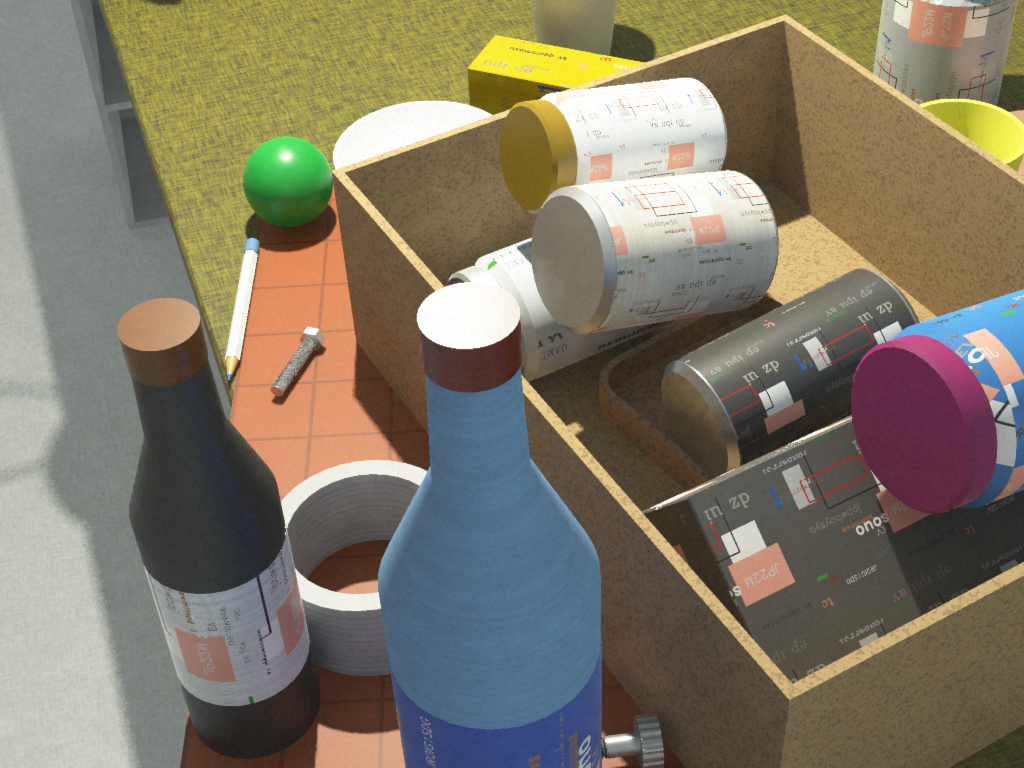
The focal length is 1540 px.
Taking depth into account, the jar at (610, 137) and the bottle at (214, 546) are 31.6 centimeters apart.
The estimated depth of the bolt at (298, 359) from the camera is 88.1 centimeters.
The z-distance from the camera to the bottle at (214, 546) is 60.2 centimeters.
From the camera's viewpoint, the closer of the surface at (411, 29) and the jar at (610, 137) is the jar at (610, 137).
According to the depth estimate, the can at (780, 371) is 74.8 centimeters from the camera.
